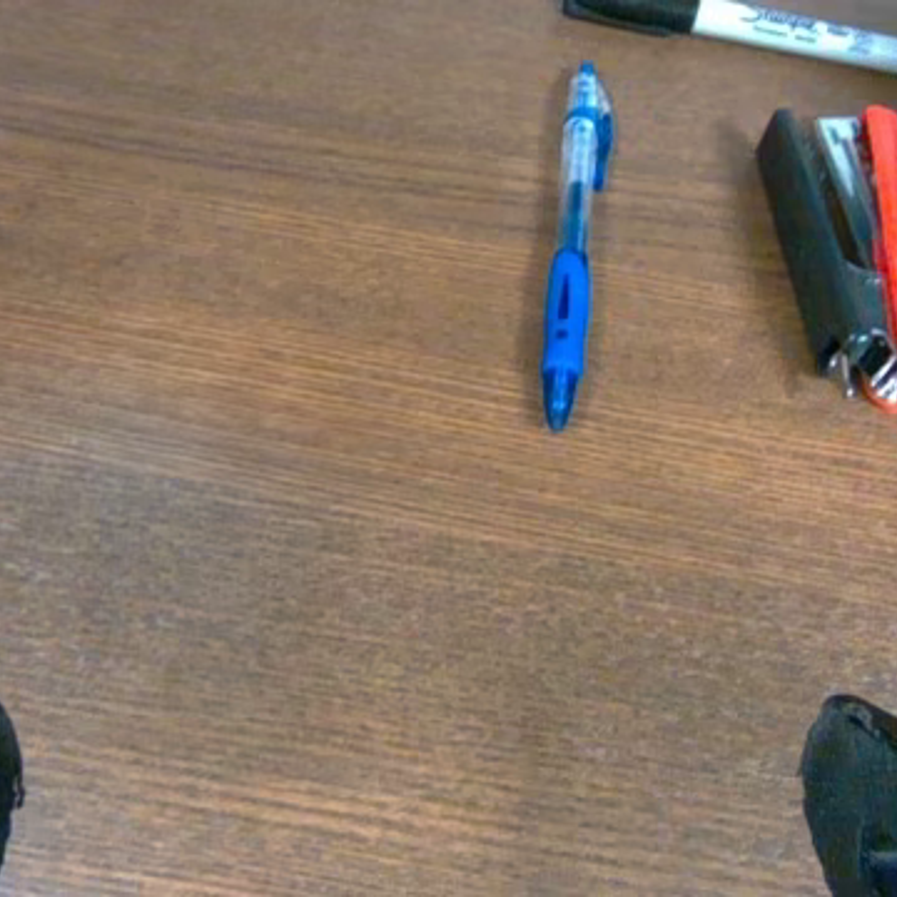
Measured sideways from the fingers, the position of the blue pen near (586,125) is 5 centimetres right.
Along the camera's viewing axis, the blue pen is 26 centimetres out.
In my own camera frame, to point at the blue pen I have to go up.
